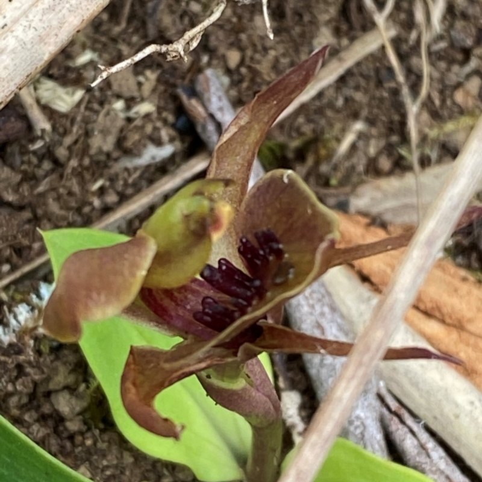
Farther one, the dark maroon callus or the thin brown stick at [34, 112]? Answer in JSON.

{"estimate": "thin brown stick"}

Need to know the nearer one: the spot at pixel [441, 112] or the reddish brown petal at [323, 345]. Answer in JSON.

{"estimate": "reddish brown petal at [323, 345]"}

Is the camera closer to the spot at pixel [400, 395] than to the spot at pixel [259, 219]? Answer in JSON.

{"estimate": false}

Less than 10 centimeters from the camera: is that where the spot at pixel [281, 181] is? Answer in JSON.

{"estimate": true}

